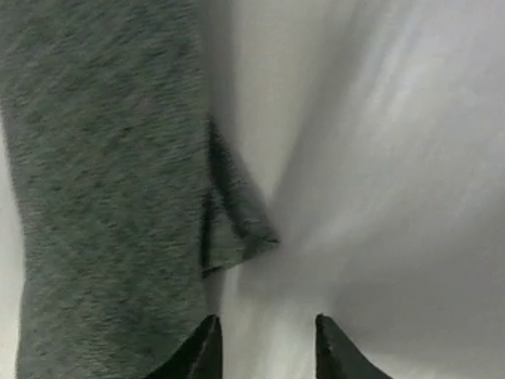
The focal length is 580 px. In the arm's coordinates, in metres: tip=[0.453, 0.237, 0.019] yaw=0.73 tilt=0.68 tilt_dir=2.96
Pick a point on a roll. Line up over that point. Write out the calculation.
Roll: pixel (100, 146)
Where the gripper would land: (282, 303)
Offset right in the image: about -0.036 m
Offset up in the image: about 0.043 m
Image right, in the arm's axes = (cos(yaw), sin(yaw)) = (cos(0.73), sin(0.73)) = (0.745, 0.667)
Image up, in the arm's axes = (-sin(yaw), cos(yaw)) = (-0.667, 0.745)
Move = offset right * image right + offset up * image up = -0.036 * (0.745, 0.667) + 0.043 * (-0.667, 0.745) = (-0.056, 0.008) m
Goal = tip + move = (0.453, 0.237) + (-0.056, 0.008) = (0.397, 0.245) m
Length of the move = sqrt((-0.056)^2 + 0.008^2) = 0.057 m
Lined up before moving (within 0.02 m)? 0.057 >= 0.02, so no
